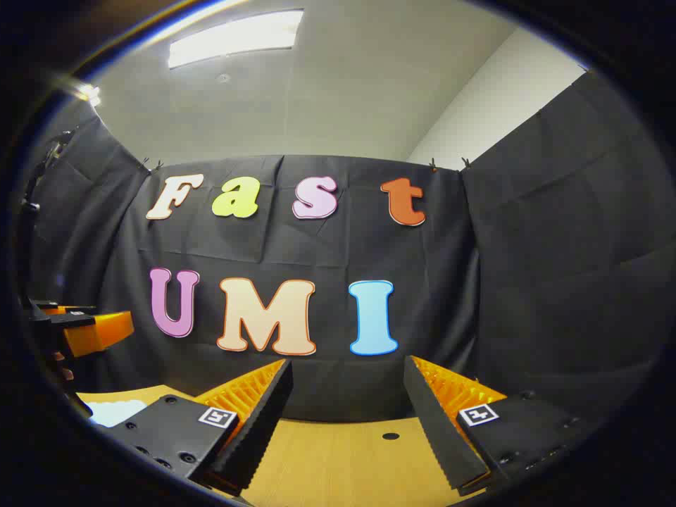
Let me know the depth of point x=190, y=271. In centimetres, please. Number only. 74.4
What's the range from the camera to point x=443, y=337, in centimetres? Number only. 76.8
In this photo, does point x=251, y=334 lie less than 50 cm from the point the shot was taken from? no
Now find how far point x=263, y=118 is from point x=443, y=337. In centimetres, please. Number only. 256.7
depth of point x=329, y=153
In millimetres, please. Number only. 2491
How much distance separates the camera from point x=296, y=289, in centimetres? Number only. 80.2
